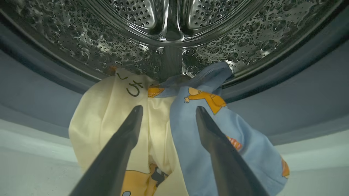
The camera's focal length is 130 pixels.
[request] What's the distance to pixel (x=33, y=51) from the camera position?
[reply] about 0.147 metres
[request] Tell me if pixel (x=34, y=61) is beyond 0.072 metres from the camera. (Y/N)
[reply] Y
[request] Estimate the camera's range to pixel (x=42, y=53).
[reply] about 0.156 metres
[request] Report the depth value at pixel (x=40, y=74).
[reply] about 0.150 metres
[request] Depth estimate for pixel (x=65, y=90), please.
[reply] about 0.168 metres
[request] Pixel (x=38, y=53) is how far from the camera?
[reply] about 0.151 metres
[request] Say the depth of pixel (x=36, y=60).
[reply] about 0.149 metres
